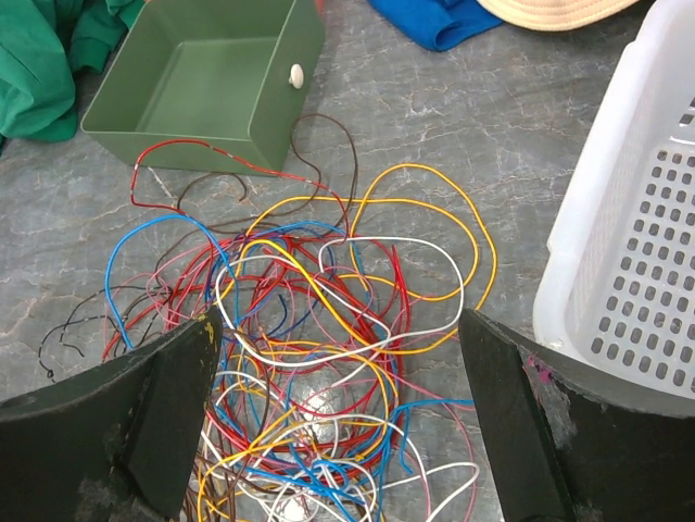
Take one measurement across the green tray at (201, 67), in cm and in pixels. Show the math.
Actual size: about 21.2 cm
Edges: (105, 77), (309, 85)
Size in the image = sqrt((309 - 105)^2 + (85 - 77)^2) = 204 px
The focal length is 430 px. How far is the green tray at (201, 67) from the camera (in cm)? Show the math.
Distance from the camera = focal length * actual size / size in the image = 430 * 21.2 / 204 = 44.7 cm
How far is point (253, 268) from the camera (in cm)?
37.2
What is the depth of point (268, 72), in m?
0.36
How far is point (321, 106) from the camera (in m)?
0.42
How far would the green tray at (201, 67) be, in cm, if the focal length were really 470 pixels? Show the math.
Distance from the camera = focal length * actual size / size in the image = 470 * 21.2 / 204 = 48.8 cm
